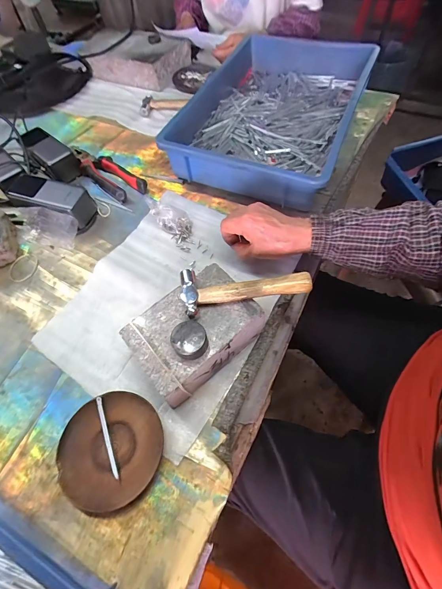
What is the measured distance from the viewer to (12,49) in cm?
85.4

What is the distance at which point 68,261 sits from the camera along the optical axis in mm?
494

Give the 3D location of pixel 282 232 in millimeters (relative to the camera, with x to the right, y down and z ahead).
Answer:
(78, -79, 389)

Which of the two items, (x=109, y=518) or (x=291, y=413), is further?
(x=291, y=413)

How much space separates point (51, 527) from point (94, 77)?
0.97 metres

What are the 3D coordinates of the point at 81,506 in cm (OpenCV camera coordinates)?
(-14.2, 21.7, 31.3)

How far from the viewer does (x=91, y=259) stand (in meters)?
0.49

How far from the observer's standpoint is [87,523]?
31.9cm

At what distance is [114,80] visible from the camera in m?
0.81

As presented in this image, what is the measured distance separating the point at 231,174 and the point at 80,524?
19.58 inches

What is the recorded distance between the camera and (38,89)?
2.380 feet

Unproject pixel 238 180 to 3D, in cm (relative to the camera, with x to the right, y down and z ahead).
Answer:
(2.8, -18.8, 50.8)

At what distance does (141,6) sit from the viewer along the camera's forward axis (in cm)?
141.7

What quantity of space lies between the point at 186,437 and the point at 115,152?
1.848 feet

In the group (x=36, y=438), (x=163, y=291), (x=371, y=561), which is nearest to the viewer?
(x=371, y=561)

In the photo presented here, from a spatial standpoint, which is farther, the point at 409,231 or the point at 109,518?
the point at 409,231

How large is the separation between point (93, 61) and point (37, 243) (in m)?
0.58

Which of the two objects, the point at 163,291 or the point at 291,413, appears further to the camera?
the point at 291,413

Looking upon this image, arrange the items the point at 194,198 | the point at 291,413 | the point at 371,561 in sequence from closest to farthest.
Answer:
the point at 371,561
the point at 194,198
the point at 291,413

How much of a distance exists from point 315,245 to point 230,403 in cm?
21.9

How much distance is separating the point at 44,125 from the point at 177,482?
782mm

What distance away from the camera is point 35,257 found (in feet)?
1.65

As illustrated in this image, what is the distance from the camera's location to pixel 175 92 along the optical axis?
0.75 metres
